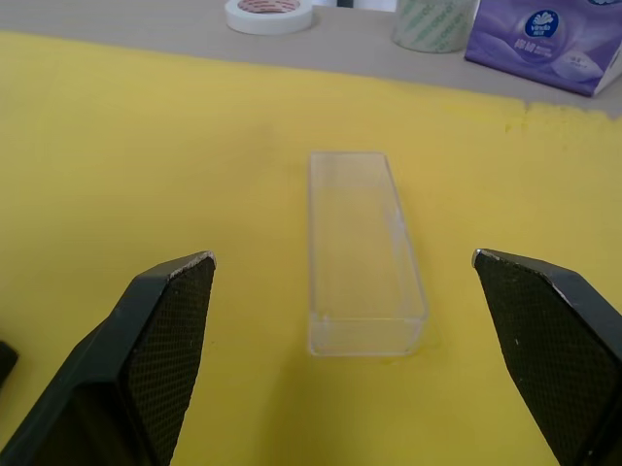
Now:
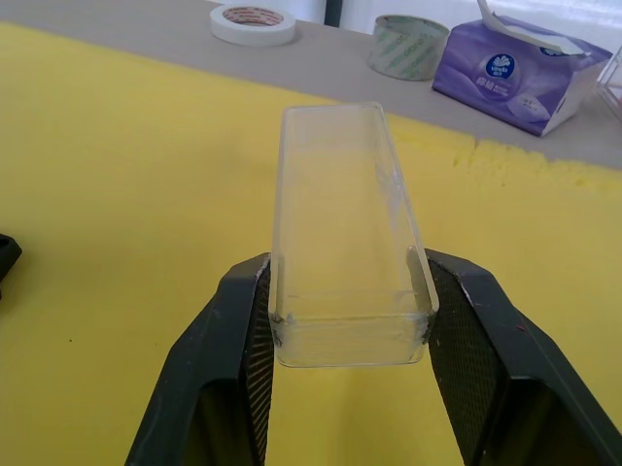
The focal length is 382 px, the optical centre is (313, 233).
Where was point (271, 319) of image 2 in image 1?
moved
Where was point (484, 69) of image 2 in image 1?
[523, 30]
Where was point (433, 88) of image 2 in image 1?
[466, 58]
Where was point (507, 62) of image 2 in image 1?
[550, 19]
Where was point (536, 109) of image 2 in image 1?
[586, 66]
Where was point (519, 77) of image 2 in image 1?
[564, 33]
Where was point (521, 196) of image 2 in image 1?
[587, 157]
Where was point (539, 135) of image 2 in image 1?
[591, 95]
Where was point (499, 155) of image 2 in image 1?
[552, 118]
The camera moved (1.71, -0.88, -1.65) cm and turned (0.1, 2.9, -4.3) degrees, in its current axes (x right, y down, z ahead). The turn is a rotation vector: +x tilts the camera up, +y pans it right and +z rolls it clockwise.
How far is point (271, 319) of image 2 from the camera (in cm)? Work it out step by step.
Match in image 1: it moved, so can't triangulate
Depth ≈ 8.1 cm
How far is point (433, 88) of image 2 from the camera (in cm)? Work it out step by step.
Match in image 1: (466, 58)
Lens distortion: small
With the camera's turn undone = (466, 58) rotated by (-0.1, -2.9, 4.3) degrees = (456, 73)
Parallax in x = 456 - 433 = 23 px
Pixels from centre = 456 - 313 = 143 px
Depth = (focal length * move right - pixels from centre * move ahead) / parallax = (382 * 1.71 - 143 * (-1.65)) / 23 = (653.22 - (-235.95)) / 23 = 889.17 / 23 = 38.7 cm
